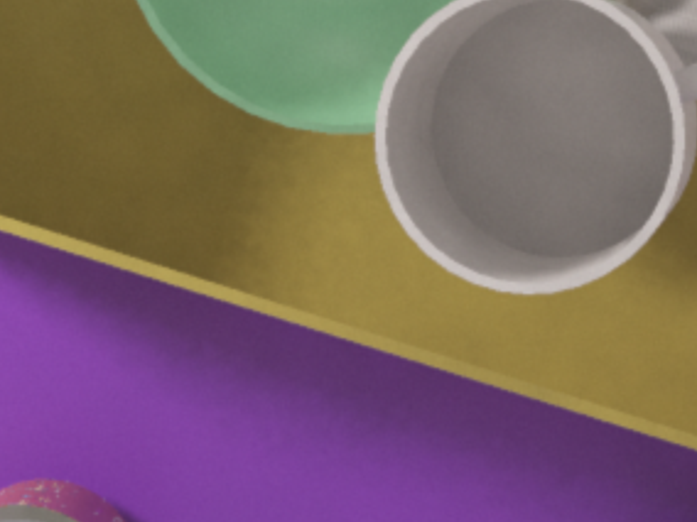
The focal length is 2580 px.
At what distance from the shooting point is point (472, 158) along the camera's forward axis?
0.834 m

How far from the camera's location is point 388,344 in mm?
800

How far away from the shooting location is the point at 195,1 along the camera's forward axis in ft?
2.690

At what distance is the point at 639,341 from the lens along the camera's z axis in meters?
0.921

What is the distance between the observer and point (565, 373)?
92.0 centimetres

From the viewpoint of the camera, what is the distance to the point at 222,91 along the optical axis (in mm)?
813

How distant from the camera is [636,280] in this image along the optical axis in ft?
3.023

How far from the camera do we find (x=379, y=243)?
91.8 cm

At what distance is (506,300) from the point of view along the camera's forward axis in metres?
0.919
